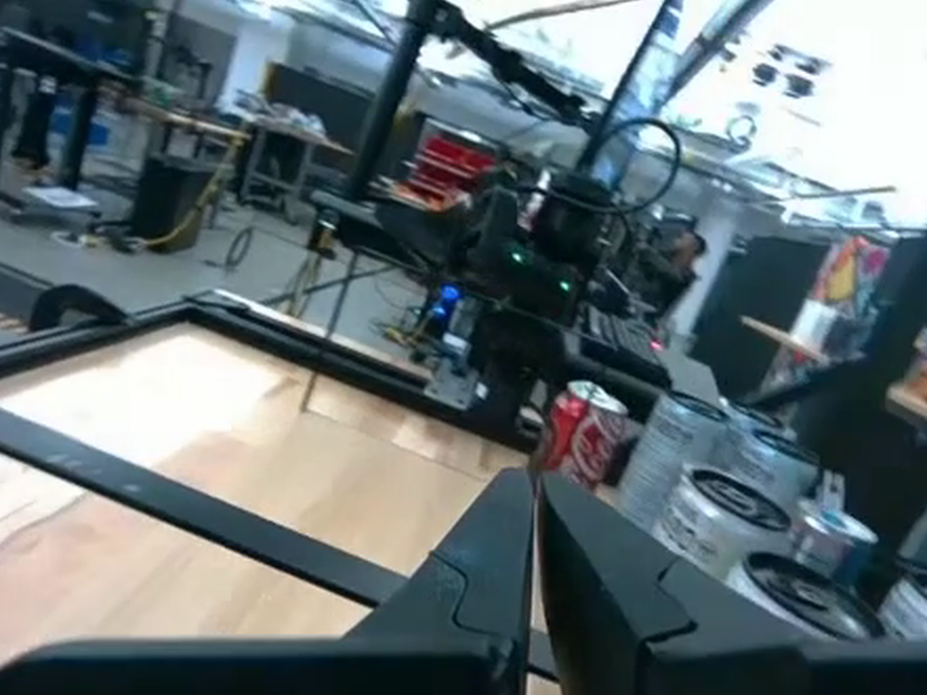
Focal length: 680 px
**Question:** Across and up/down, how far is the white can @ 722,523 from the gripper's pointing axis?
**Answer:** Right by 105 millimeters and down by 116 millimeters

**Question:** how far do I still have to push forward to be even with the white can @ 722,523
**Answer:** 179 millimeters

